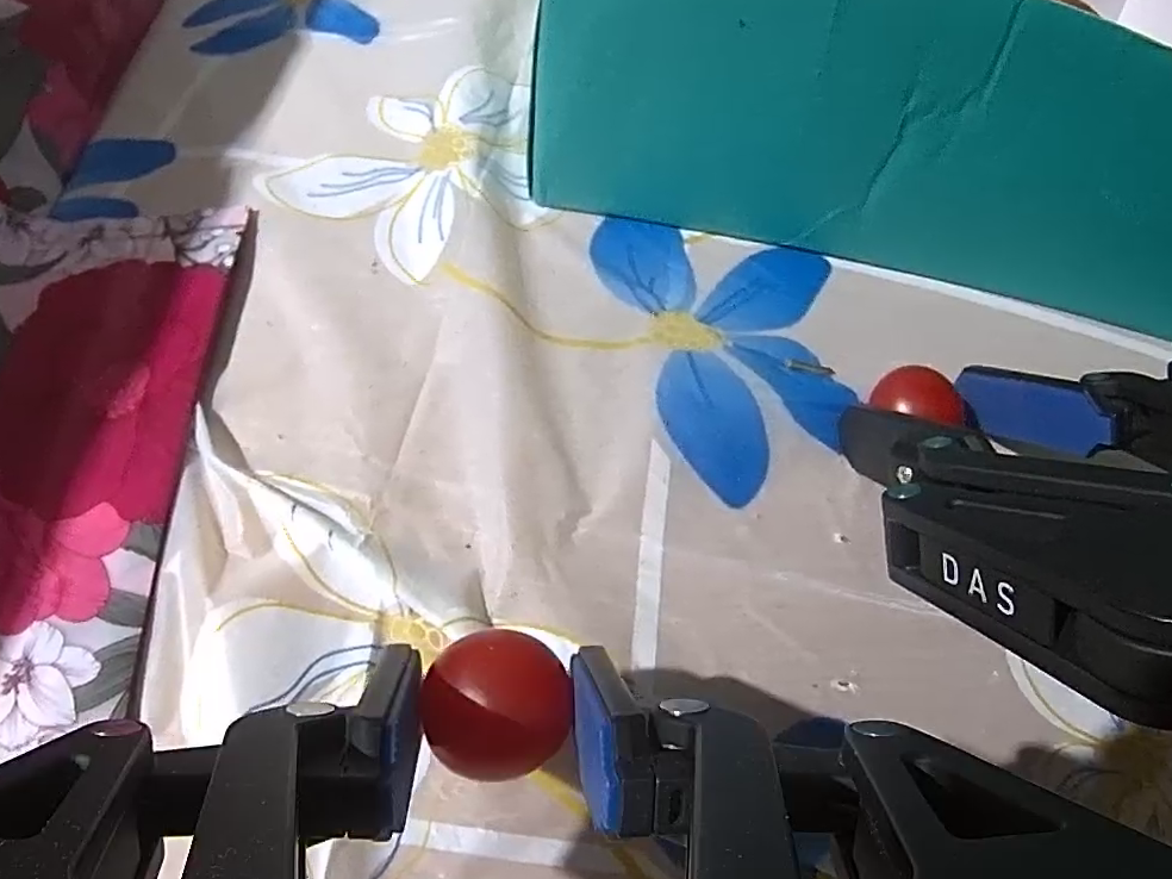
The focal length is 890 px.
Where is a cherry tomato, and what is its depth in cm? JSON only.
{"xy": [497, 697], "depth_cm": 13.9}
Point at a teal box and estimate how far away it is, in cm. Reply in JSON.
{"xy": [834, 25], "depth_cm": 20.1}
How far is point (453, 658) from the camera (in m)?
0.145
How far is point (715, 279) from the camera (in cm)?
26.3
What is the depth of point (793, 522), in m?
0.217
